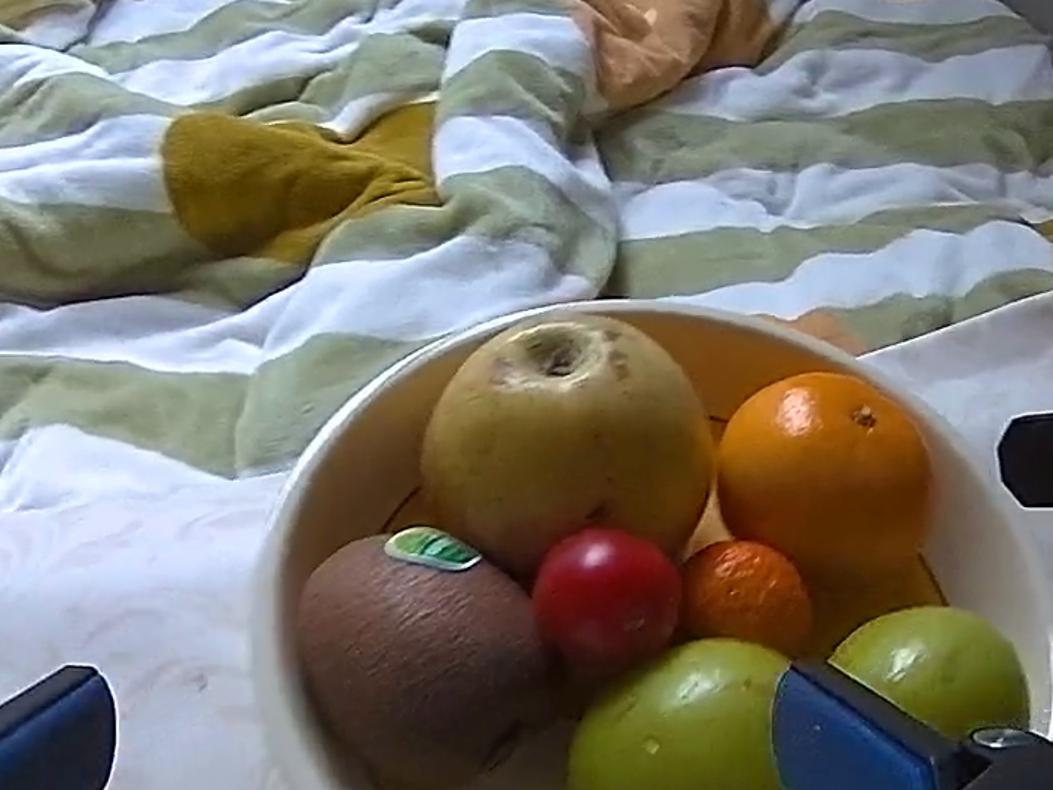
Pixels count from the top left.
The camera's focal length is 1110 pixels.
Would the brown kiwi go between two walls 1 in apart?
nope

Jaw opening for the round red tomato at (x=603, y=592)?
about 1.2 in

